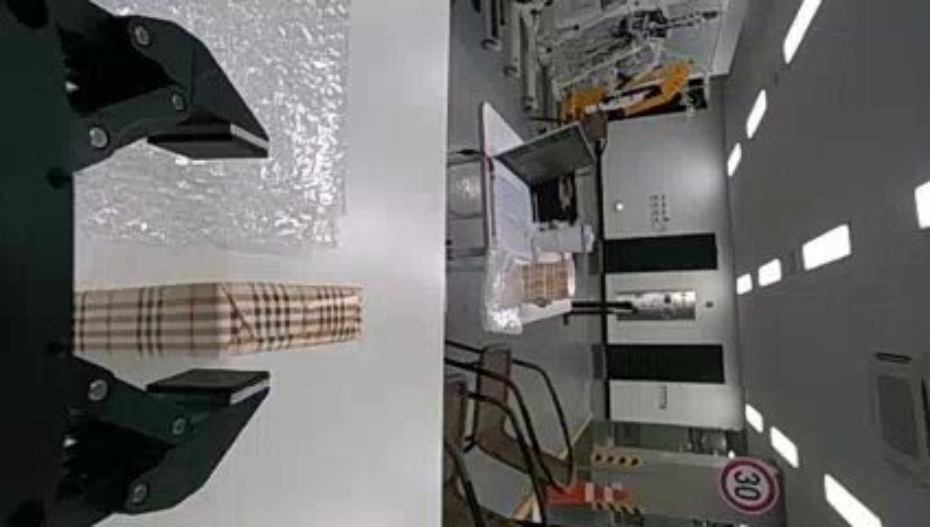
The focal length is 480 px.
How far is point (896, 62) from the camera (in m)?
3.303
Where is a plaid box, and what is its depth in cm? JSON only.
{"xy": [196, 319], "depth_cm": 19.2}
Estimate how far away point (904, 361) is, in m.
3.240
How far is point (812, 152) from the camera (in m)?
4.907
